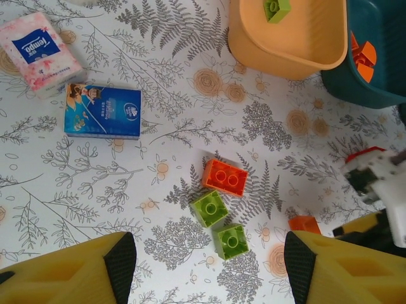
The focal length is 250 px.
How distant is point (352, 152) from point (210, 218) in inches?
10.49

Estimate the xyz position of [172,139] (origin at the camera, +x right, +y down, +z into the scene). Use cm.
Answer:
(-3.9, -1.5, 30.0)

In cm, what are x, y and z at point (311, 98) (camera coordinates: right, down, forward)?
(16.5, -8.4, 38.2)

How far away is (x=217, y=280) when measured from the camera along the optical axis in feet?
0.941

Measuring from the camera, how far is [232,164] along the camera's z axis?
1.046 feet

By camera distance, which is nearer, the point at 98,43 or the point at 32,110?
the point at 32,110

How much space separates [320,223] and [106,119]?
0.310 meters

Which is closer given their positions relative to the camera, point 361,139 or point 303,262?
point 303,262

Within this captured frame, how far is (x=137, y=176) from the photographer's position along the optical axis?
0.279m

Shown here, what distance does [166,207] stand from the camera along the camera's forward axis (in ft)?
0.929

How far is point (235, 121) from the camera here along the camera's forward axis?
33.2 centimetres

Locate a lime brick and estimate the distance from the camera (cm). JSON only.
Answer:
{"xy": [209, 207], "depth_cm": 28.2}

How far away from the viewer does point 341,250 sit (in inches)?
2.82

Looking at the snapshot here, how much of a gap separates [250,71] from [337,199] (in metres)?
0.227

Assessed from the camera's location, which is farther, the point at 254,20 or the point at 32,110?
the point at 254,20

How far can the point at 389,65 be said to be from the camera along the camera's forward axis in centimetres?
44.0

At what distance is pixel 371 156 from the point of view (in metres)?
0.218

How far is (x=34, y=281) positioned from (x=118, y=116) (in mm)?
214
